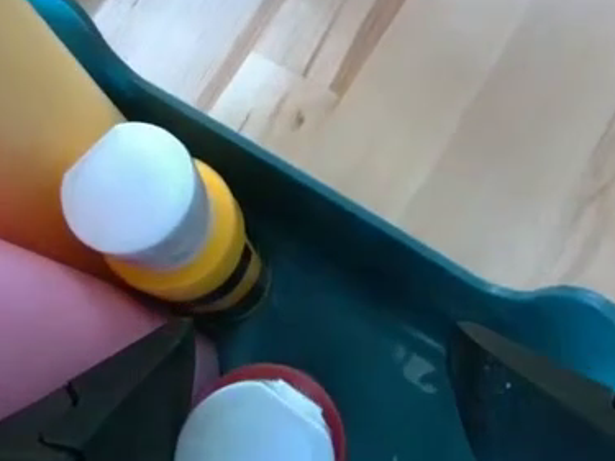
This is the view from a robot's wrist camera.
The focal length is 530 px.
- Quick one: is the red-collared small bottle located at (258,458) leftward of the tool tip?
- yes
